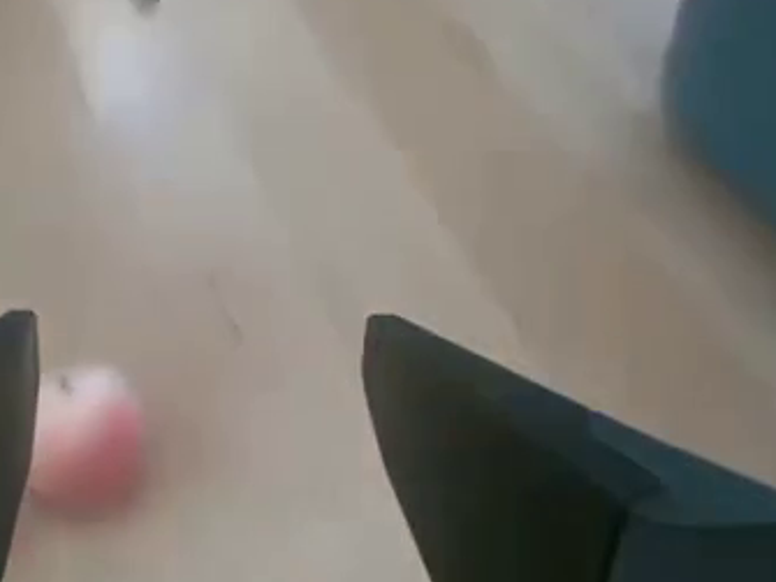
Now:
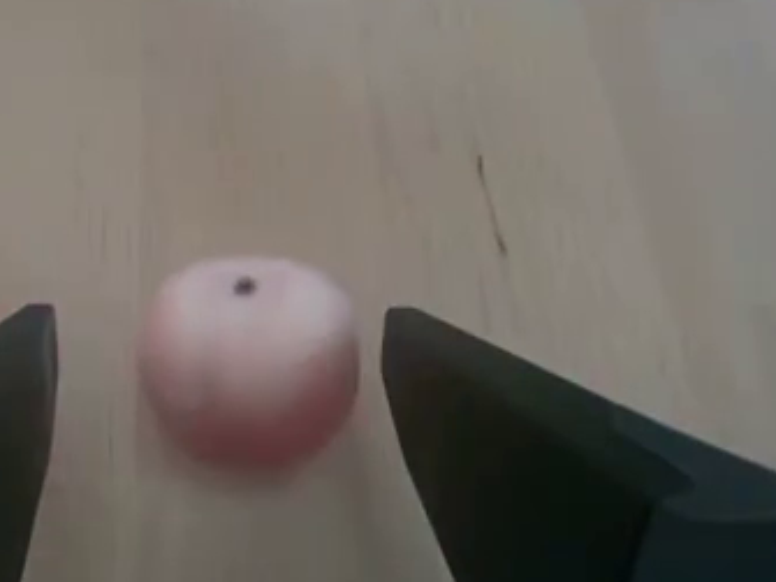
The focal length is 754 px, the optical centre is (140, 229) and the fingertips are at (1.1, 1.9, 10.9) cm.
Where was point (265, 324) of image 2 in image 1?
[79, 407]
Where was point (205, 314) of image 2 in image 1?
[46, 408]
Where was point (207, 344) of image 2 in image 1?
[49, 429]
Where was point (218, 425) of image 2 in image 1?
[62, 489]
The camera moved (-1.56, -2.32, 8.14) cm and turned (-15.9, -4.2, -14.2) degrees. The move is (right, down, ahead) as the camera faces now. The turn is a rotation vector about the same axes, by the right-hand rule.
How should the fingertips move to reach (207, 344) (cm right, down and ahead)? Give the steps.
Same point in image 1: (49, 429)
Lens distortion: small
With the camera's turn undone = (49, 429) rotated by (15.9, 4.2, 14.2) degrees = (87, 196)
Disparity in y = 196 - 344 = -148 px
Pixels from centre = 196 - 229 = -33 px
Depth = (focal length × move down - pixels from centre × move ahead) / disparity = (754 × (-2.32) - (-33) × 8.14) / (-148) = (-1749.28 - (-268.62)) / (-148) = -1480.66 / (-148) = 10.0 cm
Right of the camera = (x - centre x) × depth / focal length = (207 - 140) × 10.0 / 754 = 0.9 cm
Down from the camera = (y - centre y) × depth / focal length = (344 - 229) × 10.0 / 754 = 1.5 cm
Offset = (right, down, depth) - fingertips = (0.9, 1.5, 10.0) - (1.1, 1.9, 10.9) = (-0.2, -0.4, -0.9) cm
Would the fingertips close on that exact spot? yes
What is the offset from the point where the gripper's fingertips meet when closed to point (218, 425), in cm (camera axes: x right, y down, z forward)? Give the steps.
Same point in image 1: (62, 489)
Lens distortion: small
With the camera's turn undone = (62, 489) rotated by (15.9, 4.2, 14.2) degrees = (87, 253)
Disparity in y = 253 - 425 = -172 px
Pixels from centre = 253 - 229 = 24 px
Depth = (focal length × move down - pixels from centre × move ahead) / disparity = (754 × (-2.32) - 24 × 8.14) / (-172) = (-1749.28 - 195.36) / (-172) = -1944.64 / (-172) = 11.3 cm
Right of the camera = (x - centre x) × depth / focal length = (218 - 140) × 11.3 / 754 = 1.2 cm
Down from the camera = (y - centre y) × depth / focal length = (425 - 229) × 11.3 / 754 = 2.9 cm
Offset = (right, down, depth) - fingertips = (1.2, 2.9, 11.3) - (1.1, 1.9, 10.9) = (0.1, 1.0, 0.4) cm
Would the fingertips close on that exact spot? maybe
